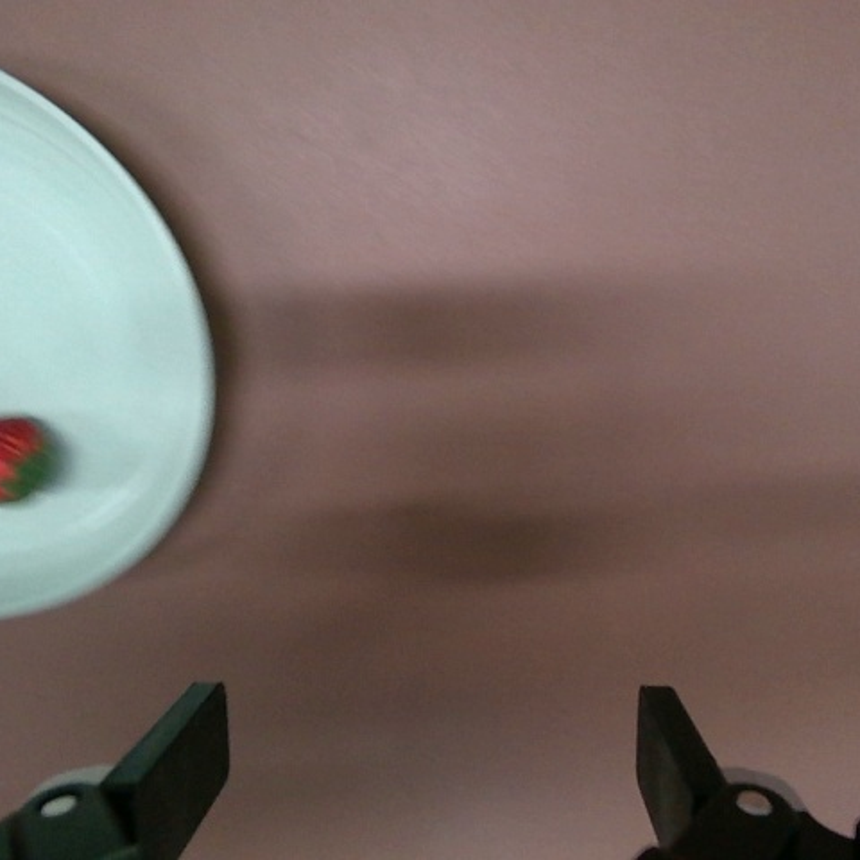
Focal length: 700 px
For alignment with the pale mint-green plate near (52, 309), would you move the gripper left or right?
left
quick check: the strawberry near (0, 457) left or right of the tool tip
left
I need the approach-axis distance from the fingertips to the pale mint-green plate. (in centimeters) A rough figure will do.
9
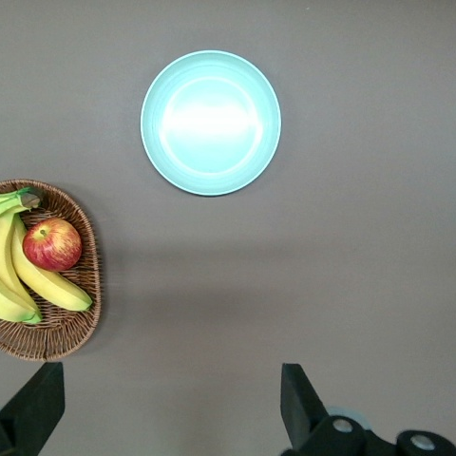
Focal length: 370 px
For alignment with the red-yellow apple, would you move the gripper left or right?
left
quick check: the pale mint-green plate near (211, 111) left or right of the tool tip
right
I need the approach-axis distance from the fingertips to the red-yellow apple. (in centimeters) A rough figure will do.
33
